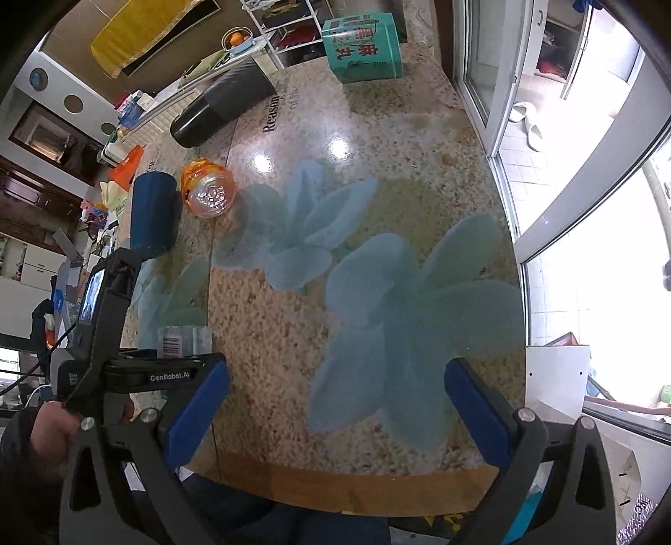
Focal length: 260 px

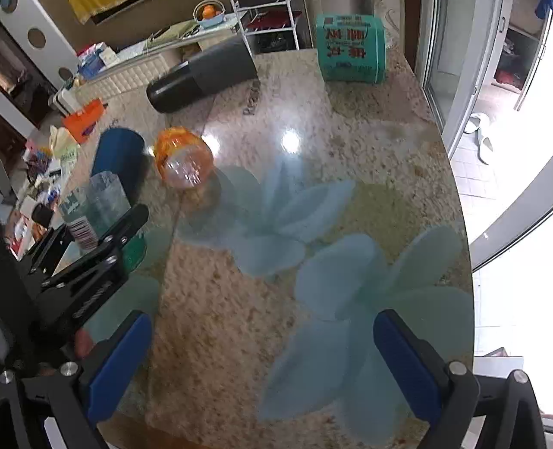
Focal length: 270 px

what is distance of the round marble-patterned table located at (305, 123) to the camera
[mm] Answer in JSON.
{"value_mm": 321}
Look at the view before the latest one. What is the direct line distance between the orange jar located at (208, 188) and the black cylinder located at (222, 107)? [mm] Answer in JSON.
{"value_mm": 167}
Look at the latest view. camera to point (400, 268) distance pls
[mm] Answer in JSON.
{"value_mm": 224}
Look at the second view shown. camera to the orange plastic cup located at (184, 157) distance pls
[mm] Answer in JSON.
{"value_mm": 267}
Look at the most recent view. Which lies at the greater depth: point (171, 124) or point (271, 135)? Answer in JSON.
{"value": "point (171, 124)"}
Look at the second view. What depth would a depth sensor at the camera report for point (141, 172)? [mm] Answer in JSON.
{"value_mm": 350}
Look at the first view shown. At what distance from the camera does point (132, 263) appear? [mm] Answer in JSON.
{"value_mm": 144}
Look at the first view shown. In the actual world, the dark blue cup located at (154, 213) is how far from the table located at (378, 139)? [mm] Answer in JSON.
{"value_mm": 302}
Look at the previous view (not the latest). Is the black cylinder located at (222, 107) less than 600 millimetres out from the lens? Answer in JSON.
{"value": true}
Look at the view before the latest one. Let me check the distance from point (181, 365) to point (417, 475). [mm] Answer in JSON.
{"value_mm": 219}
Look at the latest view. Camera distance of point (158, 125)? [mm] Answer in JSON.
{"value_mm": 393}
